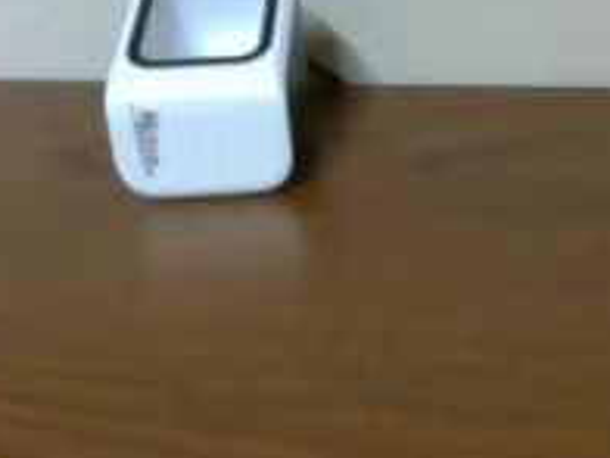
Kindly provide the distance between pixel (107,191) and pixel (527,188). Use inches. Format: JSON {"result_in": 8.6}
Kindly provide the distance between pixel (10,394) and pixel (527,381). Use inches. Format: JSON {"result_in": 7.8}
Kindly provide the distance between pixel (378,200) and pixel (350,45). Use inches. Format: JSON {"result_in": 6.2}
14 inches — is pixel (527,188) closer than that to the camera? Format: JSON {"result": false}
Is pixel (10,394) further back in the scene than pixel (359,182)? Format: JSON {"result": false}
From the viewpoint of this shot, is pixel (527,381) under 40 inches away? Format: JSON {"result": true}
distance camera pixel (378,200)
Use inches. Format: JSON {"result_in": 20.2}
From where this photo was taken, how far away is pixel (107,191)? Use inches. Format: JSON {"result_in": 22.2}
